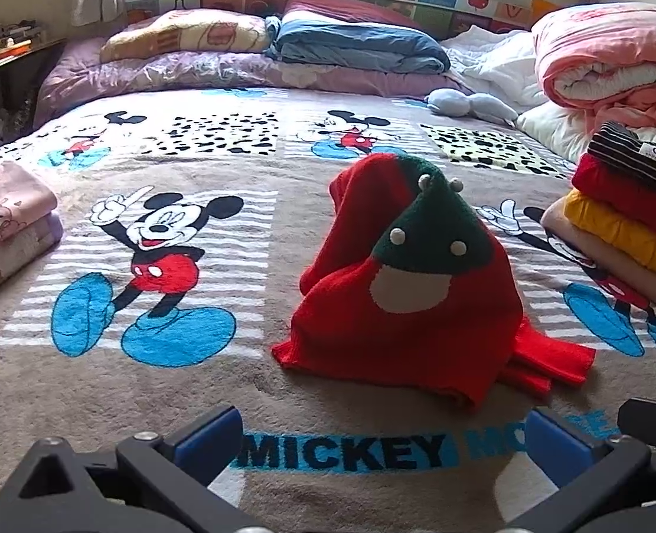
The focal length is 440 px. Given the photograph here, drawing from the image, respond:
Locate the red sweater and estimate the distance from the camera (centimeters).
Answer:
[413,306], 34.8 centimeters

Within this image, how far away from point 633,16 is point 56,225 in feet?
4.287

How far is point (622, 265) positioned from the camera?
52.5cm

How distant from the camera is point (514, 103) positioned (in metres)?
1.228

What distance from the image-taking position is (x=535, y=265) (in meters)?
0.539

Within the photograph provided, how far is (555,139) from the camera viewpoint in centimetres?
98.6

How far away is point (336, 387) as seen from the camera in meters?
0.360

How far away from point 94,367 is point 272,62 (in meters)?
1.160

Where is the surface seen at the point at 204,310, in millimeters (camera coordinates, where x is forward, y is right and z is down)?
(427, -125, 42)

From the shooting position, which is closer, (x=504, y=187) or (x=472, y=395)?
(x=472, y=395)

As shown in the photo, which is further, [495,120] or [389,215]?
[495,120]

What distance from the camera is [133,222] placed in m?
0.572

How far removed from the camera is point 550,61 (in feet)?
2.900

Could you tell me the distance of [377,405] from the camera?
0.346 m

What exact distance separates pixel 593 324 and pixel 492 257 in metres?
0.210

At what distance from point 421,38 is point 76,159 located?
43.45 inches

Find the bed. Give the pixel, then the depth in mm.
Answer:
[88, 400], 325 mm

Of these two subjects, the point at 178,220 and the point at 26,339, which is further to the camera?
the point at 178,220

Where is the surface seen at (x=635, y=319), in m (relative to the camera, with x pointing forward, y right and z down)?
(0.455, 0.386, 0.060)
